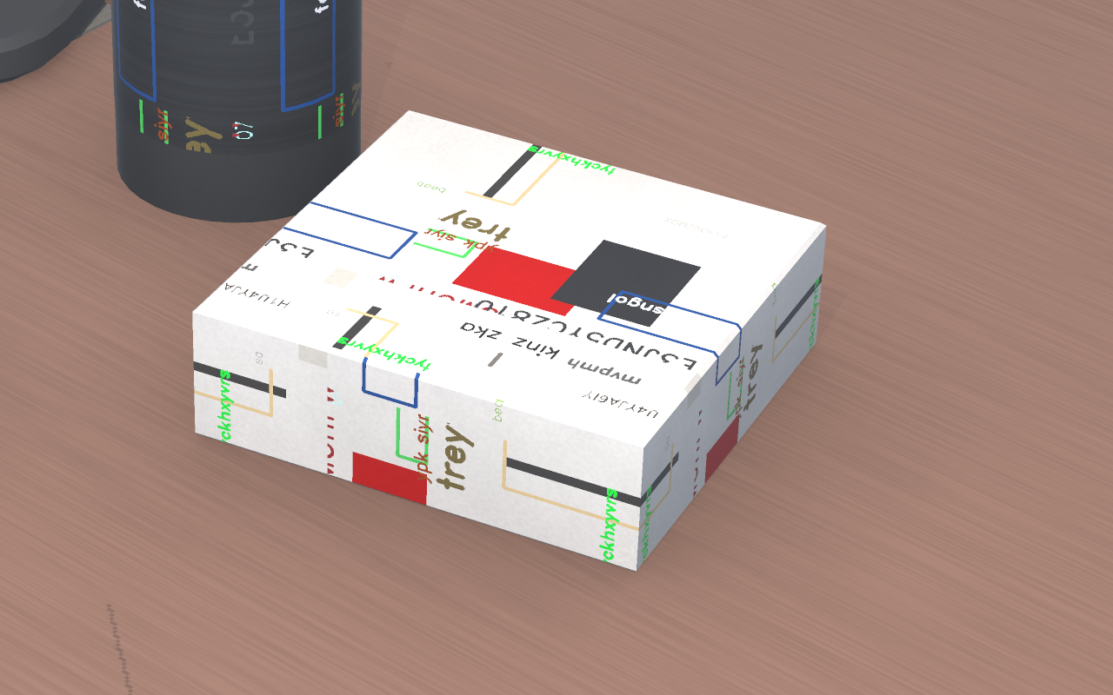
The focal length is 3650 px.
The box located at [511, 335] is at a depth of 61.2cm.
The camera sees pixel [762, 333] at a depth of 62.9cm.
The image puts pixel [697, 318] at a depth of 61.9cm.
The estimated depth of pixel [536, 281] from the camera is 62.7cm.
